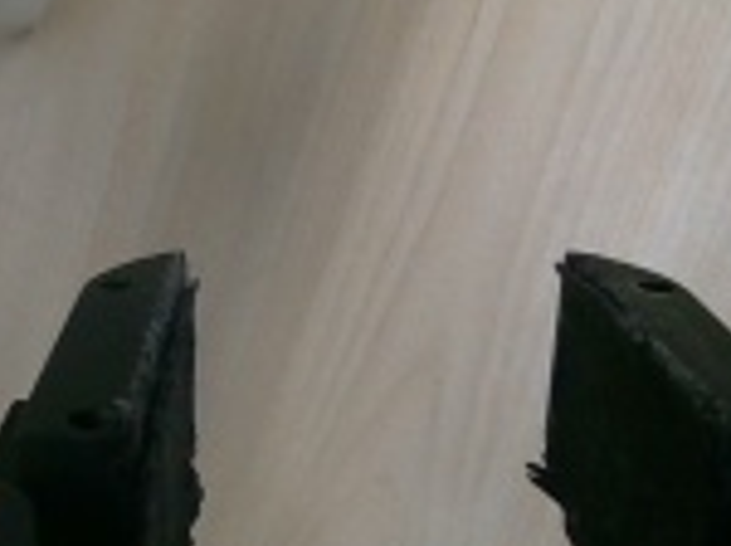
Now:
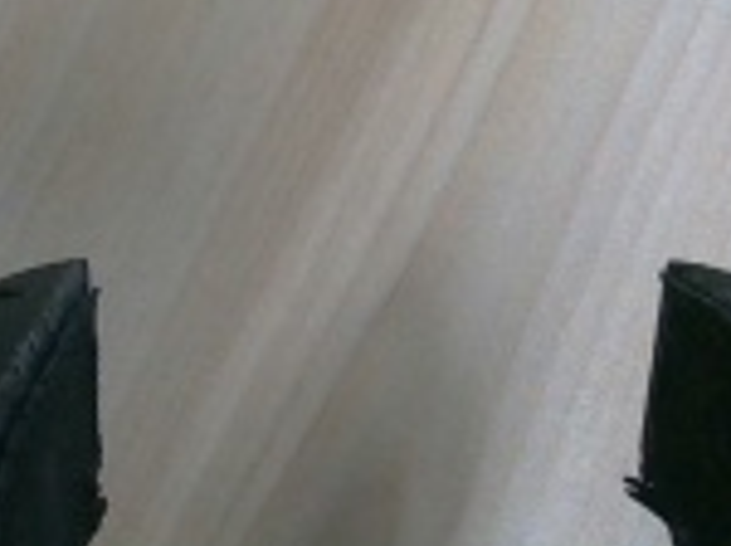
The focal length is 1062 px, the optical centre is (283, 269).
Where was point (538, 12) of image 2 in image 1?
[515, 5]
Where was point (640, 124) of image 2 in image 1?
[598, 81]
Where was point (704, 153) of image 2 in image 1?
[647, 96]
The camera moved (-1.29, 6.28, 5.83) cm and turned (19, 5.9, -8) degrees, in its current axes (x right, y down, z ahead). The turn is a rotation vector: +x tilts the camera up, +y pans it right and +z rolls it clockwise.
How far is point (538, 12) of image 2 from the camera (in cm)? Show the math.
In image 1: (515, 5)
Lens distortion: small
Corrected for the turn = (515, 5) rotated by (-19, -5.9, 8) degrees = (407, 389)
Parallax in y = 389 − 12 = 377 px
Pixels from centre = 389 − 269 = 120 px
Depth = (focal length × move down − pixels from centre × move ahead) / parallax = (1062 × 6.28 − 120 × 5.83) / 377 = (6669.36 − 699.6) / 377 = 5969.76 / 377 = 15.8 cm
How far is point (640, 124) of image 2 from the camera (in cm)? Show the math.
In image 1: (598, 81)
Lens distortion: small
Corrected for the turn = (598, 81) rotated by (-19, -5.9, 8) degrees = (480, 473)
Parallax in y = 473 − 124 = 349 px
Pixels from centre = 473 − 269 = 204 px
Depth = (focal length × move down − pixels from centre × move ahead) / parallax = (1062 × 6.28 − 204 × 5.83) / 349 = (6669.36 − 1189.32) / 349 = 5480.04 / 349 = 15.7 cm
